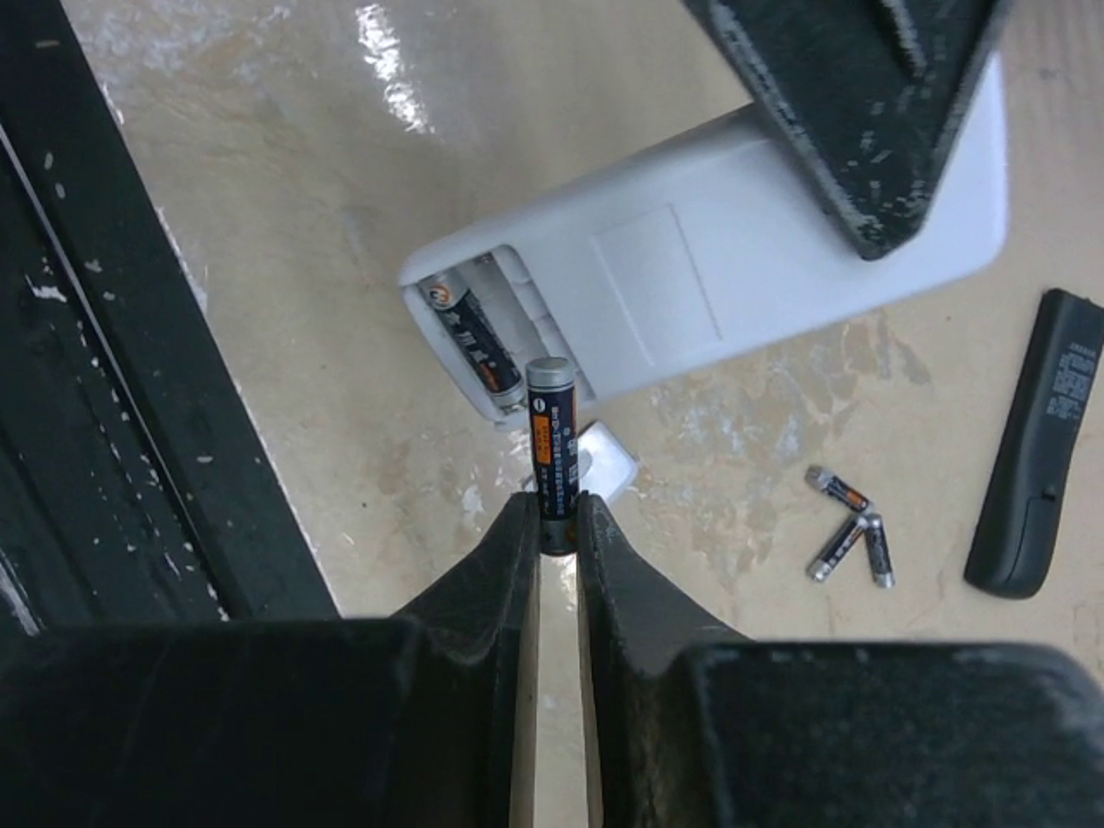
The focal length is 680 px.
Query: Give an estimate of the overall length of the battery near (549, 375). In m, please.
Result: approximately 0.04 m
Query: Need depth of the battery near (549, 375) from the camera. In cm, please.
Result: approximately 13 cm
